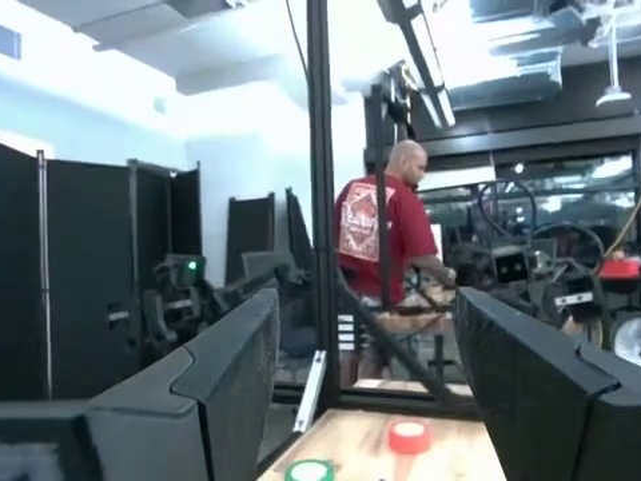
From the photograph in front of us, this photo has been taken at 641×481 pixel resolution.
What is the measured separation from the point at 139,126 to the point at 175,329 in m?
3.817

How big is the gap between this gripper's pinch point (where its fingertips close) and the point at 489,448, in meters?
0.625

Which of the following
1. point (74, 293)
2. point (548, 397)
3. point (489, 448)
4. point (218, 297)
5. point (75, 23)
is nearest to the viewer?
point (548, 397)

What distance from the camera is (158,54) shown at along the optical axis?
400.9 cm

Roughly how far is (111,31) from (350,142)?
87.16 inches

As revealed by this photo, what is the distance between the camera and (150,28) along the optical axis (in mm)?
3631

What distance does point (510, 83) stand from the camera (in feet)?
14.126

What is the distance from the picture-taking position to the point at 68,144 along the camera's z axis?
3547 mm

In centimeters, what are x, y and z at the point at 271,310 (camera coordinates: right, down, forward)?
(-1.0, 1.5, 9.5)

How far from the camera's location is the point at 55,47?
355.4 centimetres

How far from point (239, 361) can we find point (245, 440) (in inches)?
0.64

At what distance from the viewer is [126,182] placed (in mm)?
3274

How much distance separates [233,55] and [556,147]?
3.349 meters

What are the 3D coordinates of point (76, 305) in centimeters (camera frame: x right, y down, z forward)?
(-152.8, 40.7, 277.6)

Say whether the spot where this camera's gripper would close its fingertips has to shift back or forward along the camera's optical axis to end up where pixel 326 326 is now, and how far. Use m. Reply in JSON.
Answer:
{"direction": "forward", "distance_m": 0.705}

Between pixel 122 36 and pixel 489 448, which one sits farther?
pixel 122 36

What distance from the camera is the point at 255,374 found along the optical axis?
0.273 ft

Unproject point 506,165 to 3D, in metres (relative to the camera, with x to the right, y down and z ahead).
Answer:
(1.964, -0.795, 4.501)

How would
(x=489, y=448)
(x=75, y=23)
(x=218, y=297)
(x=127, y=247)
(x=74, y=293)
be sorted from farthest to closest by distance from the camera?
(x=75, y=23)
(x=127, y=247)
(x=74, y=293)
(x=218, y=297)
(x=489, y=448)

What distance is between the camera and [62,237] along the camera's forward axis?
276.3 centimetres

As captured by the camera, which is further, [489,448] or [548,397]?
[489,448]

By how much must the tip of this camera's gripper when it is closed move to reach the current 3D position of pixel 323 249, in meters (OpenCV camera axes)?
(-0.007, -0.002, 0.712)

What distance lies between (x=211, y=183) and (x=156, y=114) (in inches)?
34.46

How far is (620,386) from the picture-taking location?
62 mm

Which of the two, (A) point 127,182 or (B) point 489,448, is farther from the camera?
(A) point 127,182

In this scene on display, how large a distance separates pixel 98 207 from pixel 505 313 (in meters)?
3.322

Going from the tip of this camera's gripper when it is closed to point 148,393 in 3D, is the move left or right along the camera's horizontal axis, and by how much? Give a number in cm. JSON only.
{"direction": "left", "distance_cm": 3.8}
